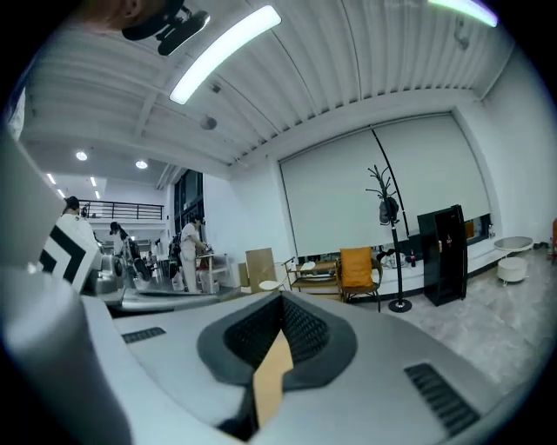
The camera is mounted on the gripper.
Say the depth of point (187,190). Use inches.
Around 177.8 in.
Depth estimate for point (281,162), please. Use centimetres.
Around 239.0 cm.
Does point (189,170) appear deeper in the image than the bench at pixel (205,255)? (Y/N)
Y.
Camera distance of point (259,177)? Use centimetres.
Around 238.6 cm.
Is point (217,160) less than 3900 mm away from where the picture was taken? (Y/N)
Y.
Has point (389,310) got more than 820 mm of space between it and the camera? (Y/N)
Y.
